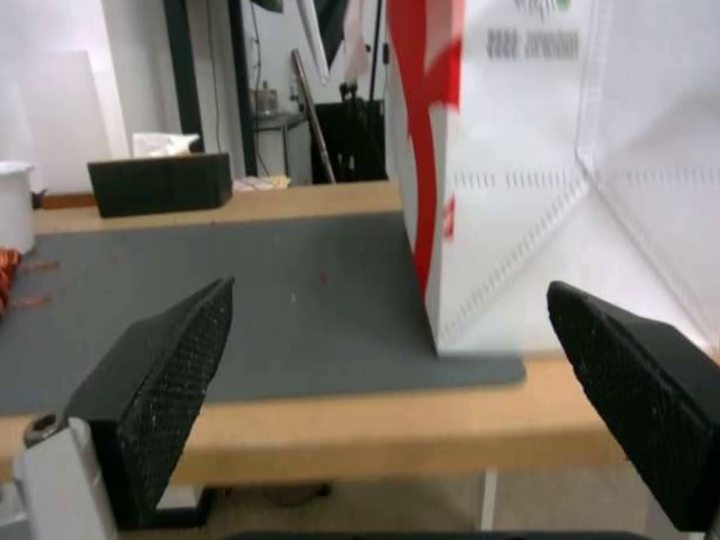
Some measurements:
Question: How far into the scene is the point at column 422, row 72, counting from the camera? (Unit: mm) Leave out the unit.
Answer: 268

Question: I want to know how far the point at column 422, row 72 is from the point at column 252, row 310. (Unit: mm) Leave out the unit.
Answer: 216

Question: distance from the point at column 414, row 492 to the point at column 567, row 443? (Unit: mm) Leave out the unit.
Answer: 1069

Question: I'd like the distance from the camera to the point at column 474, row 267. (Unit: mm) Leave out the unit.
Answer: 254

